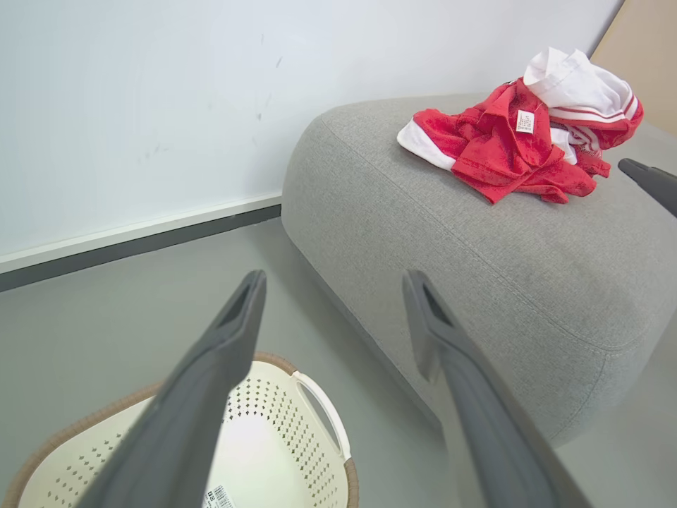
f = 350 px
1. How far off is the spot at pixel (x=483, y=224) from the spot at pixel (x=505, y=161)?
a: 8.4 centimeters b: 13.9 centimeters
a
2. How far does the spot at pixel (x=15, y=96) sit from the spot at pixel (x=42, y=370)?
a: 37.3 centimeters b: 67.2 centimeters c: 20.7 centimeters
a
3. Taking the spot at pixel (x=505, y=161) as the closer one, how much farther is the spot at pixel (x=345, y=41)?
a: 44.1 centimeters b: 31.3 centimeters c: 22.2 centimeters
c
